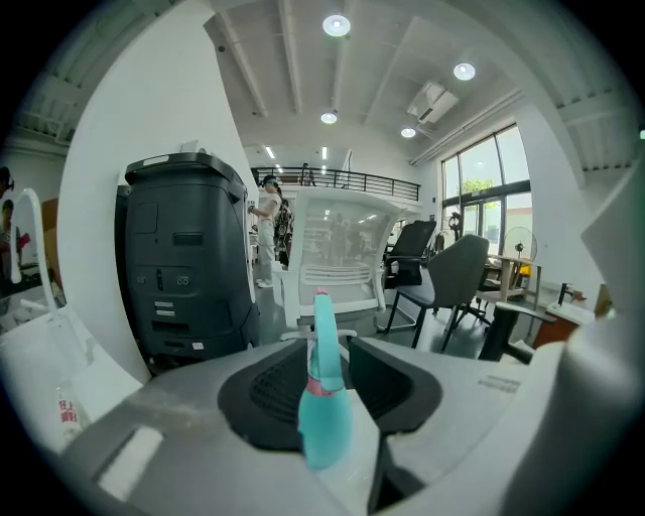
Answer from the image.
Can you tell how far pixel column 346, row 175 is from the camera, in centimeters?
497.6 centimeters
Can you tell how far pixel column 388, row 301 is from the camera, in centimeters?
173.4 centimeters
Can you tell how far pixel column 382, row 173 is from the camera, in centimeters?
491.6 centimeters
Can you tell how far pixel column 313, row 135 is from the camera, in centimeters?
448.4 centimeters
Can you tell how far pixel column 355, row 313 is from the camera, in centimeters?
62.9 centimeters
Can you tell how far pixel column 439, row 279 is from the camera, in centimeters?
64.8 centimeters
